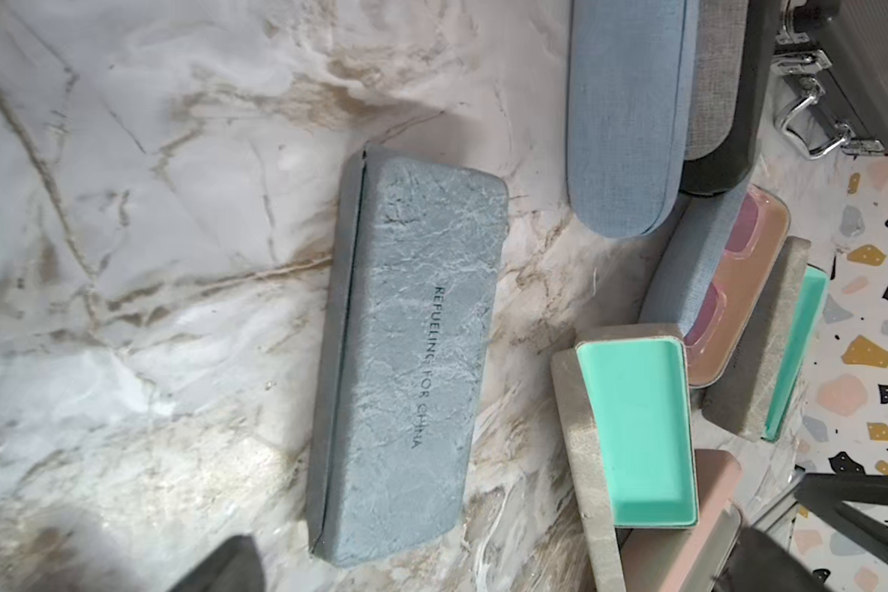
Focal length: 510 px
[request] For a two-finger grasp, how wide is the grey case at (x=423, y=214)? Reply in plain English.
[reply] I'd estimate 0.068 m.
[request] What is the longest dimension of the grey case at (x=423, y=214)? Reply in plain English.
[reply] close to 0.154 m
